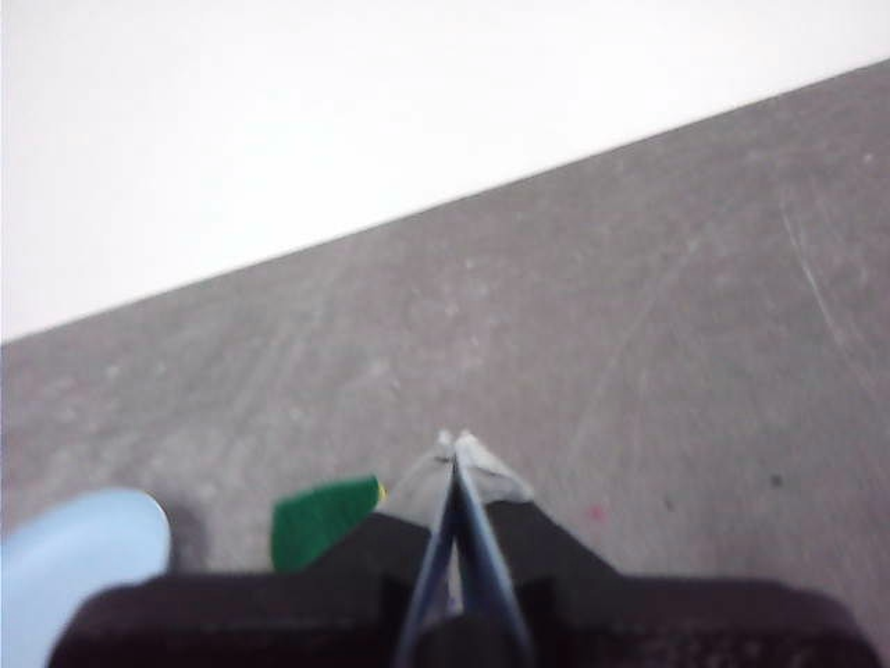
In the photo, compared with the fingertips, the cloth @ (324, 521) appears lower.
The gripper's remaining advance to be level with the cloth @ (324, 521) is 170 mm.
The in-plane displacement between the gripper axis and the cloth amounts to 72 mm to the left and 150 mm down.
